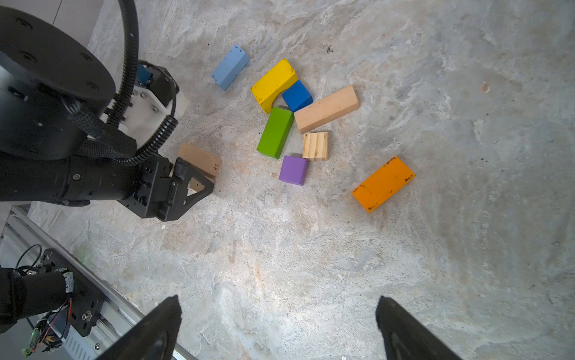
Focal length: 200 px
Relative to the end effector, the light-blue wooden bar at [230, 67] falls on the left.
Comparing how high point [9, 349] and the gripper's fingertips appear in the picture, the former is lower.
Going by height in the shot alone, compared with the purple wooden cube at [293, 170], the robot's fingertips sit lower.
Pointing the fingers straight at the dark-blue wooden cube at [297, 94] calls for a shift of 3.0 cm to the right and 7.8 cm up.
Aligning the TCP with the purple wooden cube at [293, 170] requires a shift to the right.
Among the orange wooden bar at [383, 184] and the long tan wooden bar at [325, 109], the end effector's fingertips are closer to the orange wooden bar.
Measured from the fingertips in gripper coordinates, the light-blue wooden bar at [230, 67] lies 6.8 cm to the left, 11.2 cm up and 29.7 cm forward.
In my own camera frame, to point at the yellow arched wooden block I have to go up.
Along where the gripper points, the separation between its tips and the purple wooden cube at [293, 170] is 17.5 cm.
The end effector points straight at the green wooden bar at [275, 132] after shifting 0.1 cm to the right and 3.6 cm up.
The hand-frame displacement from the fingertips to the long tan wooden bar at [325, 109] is 6.3 cm to the right, 6.4 cm up and 20.3 cm forward.
